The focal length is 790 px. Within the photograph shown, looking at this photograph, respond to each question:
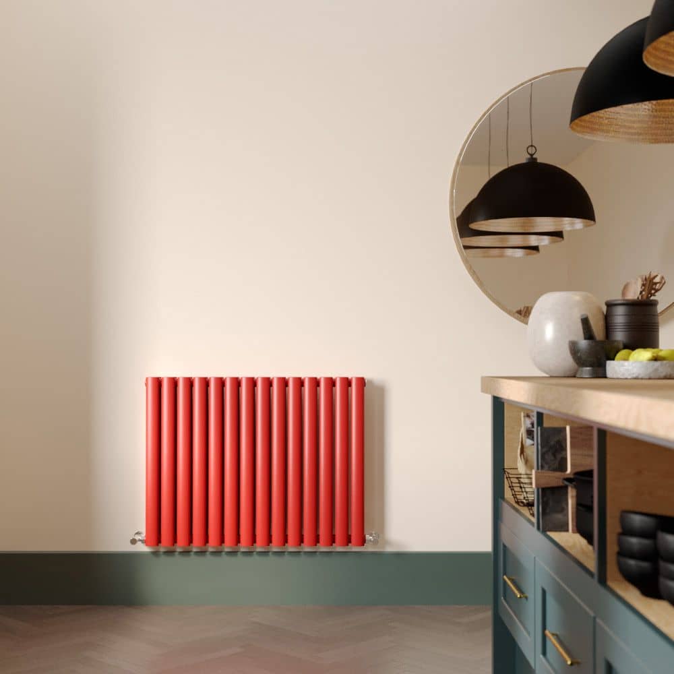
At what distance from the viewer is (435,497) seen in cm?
326

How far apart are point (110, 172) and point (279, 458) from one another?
1.37 metres

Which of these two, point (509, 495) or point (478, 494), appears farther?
point (478, 494)

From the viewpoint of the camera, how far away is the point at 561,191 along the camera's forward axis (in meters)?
3.19

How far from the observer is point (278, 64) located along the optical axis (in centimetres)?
329

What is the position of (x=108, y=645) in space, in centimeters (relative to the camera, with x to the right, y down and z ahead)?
(-80, 108, 278)

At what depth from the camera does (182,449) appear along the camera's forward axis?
315 cm

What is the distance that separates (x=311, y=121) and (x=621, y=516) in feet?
7.78

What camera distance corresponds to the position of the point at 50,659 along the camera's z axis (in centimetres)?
265

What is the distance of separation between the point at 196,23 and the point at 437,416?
1.91 metres

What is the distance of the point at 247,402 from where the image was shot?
3164 millimetres

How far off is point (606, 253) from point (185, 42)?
1.93 m

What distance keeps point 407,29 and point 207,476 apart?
6.58 feet

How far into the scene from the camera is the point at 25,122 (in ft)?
10.8

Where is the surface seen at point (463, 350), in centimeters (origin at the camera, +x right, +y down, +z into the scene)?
(52, 5, 329)

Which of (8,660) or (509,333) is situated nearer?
(8,660)

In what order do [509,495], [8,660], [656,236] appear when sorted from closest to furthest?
1. [509,495]
2. [8,660]
3. [656,236]

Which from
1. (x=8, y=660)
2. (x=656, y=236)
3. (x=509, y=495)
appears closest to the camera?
(x=509, y=495)

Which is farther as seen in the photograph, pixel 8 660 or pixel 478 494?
pixel 478 494

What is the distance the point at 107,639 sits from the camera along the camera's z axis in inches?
112

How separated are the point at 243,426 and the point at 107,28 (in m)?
1.75

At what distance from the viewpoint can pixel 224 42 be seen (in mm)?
3295

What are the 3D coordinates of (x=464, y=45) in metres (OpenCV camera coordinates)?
(0.53, -1.21, 3.29)
